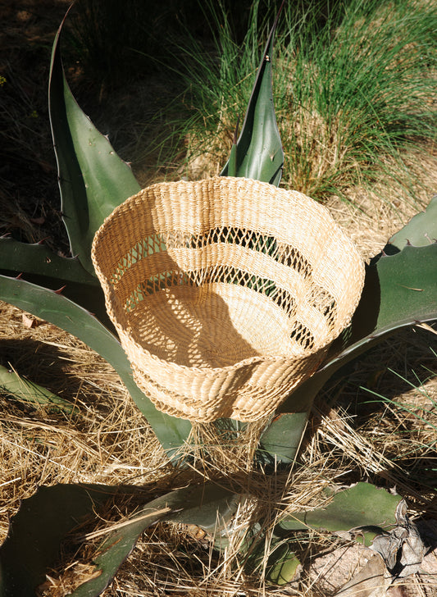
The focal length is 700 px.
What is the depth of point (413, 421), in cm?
115.1
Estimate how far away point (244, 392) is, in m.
0.822
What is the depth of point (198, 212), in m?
1.031
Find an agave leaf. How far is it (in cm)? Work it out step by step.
Pixel: (83, 166)
Edges: (66, 15), (93, 271)
Size in pixels = √((93 - 66)² + (271 - 15)²) = 257 px
Real size ≈ 35.0 cm
Distance = focal length · real size / size in pixels = 700 · 35.0 / 257 = 95.3 cm
